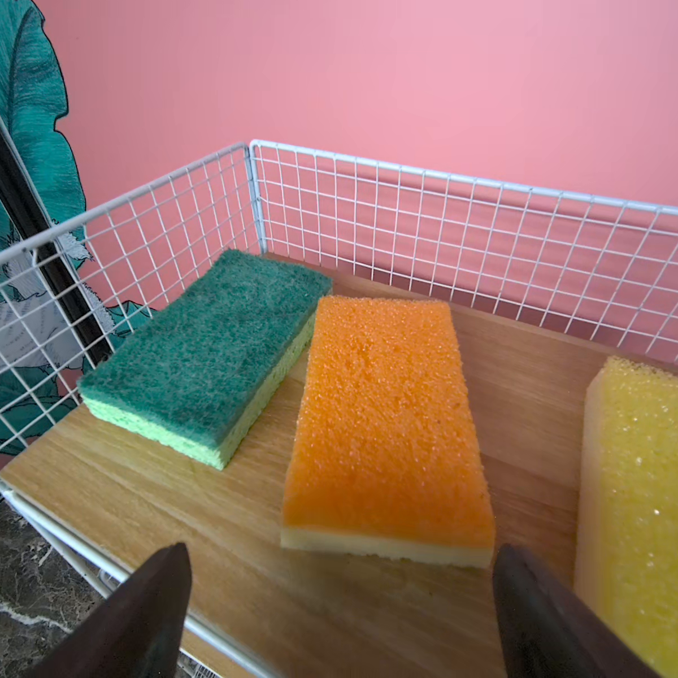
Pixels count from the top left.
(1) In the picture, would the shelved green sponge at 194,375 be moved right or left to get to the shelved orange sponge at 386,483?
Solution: right
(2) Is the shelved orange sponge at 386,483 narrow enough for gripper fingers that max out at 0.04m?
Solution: no
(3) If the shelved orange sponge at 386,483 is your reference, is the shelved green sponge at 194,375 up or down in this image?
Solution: up
